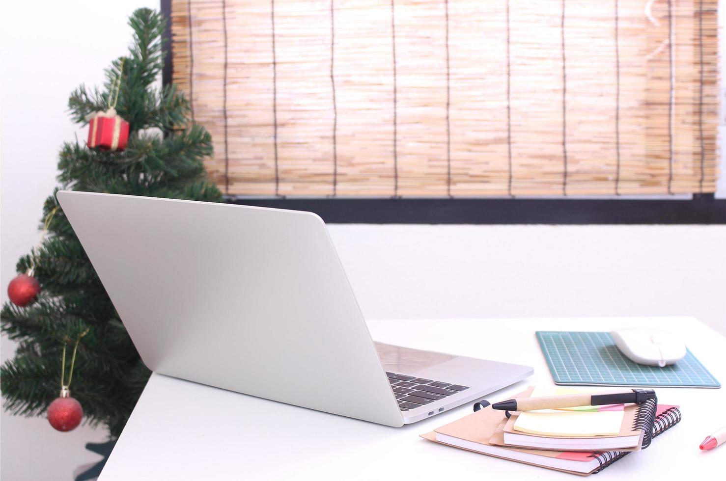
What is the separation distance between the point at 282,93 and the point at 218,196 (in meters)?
0.48

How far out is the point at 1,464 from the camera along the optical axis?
199 centimetres

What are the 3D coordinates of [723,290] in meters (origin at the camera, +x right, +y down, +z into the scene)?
(1.10, 0.15, 1.96)

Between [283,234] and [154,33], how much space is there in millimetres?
1155

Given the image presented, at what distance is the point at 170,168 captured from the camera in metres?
1.56

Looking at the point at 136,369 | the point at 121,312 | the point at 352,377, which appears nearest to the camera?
the point at 352,377

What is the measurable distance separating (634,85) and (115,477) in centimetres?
182

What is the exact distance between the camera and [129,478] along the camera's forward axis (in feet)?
2.01

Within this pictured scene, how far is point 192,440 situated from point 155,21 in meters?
1.19

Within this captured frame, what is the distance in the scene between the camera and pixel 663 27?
192cm

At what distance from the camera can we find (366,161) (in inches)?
77.2

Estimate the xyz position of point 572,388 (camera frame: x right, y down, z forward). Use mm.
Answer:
(256, 182, 789)

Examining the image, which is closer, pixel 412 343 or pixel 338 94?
pixel 412 343

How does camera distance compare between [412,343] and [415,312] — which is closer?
[412,343]

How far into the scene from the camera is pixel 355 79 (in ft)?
6.36

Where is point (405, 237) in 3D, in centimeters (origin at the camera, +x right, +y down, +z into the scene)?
(13, -1, 197)

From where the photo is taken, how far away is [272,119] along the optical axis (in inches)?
77.2

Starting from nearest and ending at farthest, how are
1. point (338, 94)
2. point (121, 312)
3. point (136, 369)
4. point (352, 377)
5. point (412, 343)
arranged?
point (352, 377) < point (121, 312) < point (412, 343) < point (136, 369) < point (338, 94)

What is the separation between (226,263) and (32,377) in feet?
3.17

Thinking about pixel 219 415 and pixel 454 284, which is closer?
pixel 219 415

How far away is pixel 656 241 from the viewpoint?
1.96 m

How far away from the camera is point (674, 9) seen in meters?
1.91

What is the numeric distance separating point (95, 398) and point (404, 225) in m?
0.99
